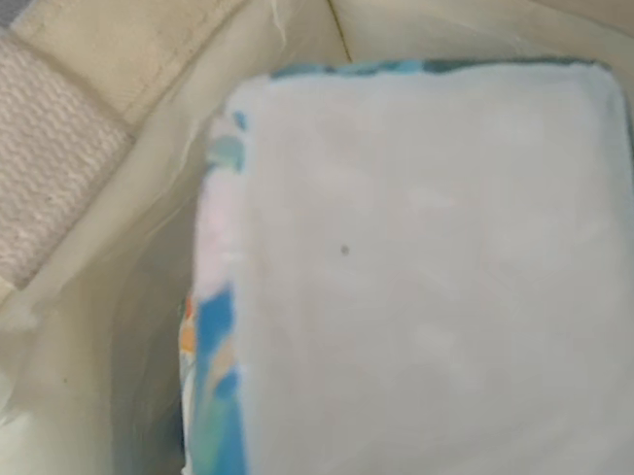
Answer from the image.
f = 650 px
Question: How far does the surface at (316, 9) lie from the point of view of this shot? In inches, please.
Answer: I'd say 6.2 inches.

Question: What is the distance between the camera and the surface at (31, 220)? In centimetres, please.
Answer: Estimated at 12.9 centimetres.

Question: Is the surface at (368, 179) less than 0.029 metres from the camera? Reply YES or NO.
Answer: NO.

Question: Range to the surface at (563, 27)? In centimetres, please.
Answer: Somewhere near 13.8 centimetres.

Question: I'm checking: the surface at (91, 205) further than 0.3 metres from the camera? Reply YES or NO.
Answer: NO.

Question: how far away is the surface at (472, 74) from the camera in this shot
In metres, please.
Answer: The depth is 0.070 metres.

